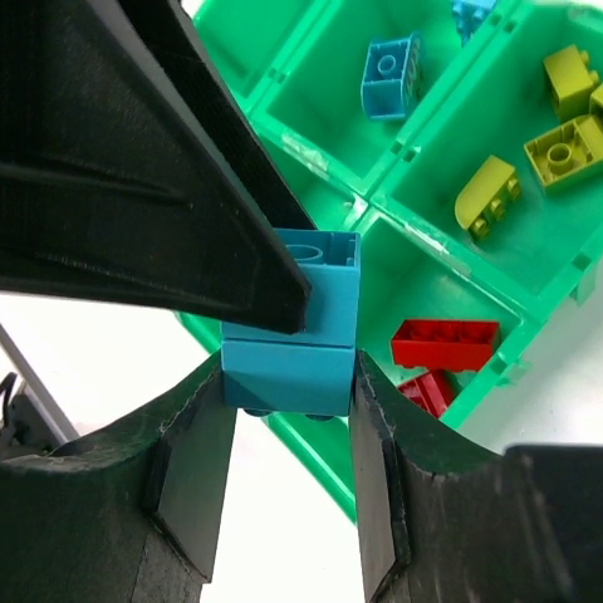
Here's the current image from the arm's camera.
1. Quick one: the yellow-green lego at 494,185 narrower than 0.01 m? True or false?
False
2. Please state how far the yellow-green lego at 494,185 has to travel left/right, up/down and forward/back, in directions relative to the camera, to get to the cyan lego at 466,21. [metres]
Left: 0.013 m, up: 0.109 m, forward: 0.011 m
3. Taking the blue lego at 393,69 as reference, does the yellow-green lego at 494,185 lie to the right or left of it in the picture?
Right
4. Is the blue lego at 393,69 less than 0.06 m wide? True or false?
True
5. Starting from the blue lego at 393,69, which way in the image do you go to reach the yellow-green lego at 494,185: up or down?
Down
